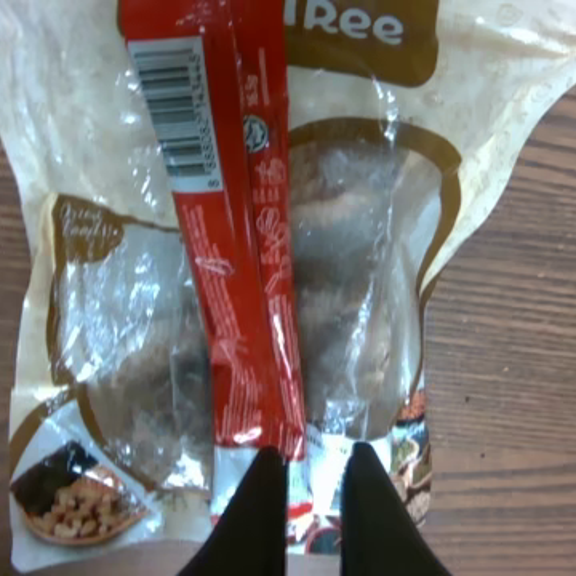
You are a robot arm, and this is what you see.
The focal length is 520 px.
**Question:** To stack the packet at 426,79 on top of the barcode, which way across the picture must the packet at 426,79 be moved, left or right?
A. left
B. right
**Answer:** A

**Question:** To centre the barcode in the photo, should the barcode be slid right or left, as seen from the camera?
A. left
B. right
**Answer:** B

